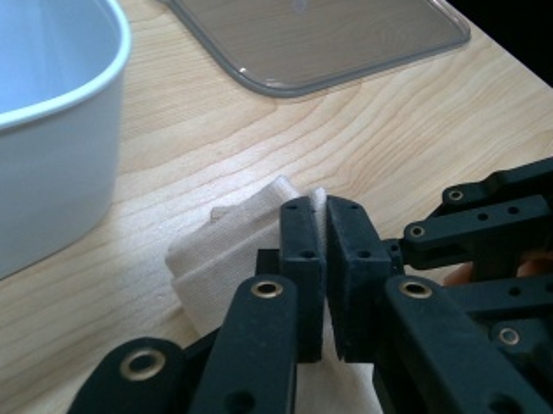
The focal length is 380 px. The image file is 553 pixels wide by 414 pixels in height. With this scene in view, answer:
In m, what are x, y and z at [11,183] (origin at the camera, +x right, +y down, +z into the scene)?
(-0.065, -0.006, 0.094)

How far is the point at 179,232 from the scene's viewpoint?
165 mm

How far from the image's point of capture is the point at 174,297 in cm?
14.9

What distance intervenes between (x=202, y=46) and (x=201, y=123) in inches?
2.68

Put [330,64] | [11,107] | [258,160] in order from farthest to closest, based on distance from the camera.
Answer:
1. [330,64]
2. [258,160]
3. [11,107]

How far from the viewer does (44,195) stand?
107 millimetres

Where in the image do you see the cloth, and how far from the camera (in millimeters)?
(225, 248), 107 millimeters

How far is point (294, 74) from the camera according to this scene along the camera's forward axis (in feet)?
0.82

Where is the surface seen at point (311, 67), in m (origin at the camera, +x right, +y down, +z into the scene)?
(0.024, -0.097, 0.264)

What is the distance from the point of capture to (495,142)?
0.30 m

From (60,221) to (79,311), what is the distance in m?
0.03

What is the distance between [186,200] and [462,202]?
11.6 centimetres

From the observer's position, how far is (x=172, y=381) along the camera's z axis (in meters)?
0.05

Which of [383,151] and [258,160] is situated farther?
[383,151]

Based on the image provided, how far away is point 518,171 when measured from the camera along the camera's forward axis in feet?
0.46

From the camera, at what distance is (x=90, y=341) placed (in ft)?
0.43

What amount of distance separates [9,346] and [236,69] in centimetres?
18.1

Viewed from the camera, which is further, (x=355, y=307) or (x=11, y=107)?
(x=11, y=107)
